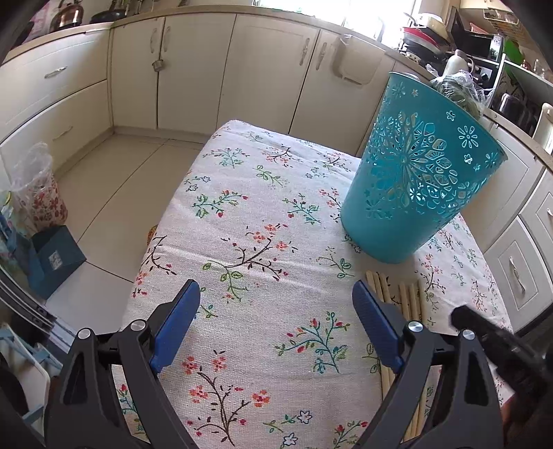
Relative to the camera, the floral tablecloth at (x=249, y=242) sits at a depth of 17 cm.
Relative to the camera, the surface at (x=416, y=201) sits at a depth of 14 cm.
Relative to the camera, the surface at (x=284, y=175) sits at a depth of 25 cm.
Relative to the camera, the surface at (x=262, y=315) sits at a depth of 13 cm.
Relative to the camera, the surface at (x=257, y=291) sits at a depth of 14 cm.
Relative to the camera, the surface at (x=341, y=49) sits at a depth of 61 cm.
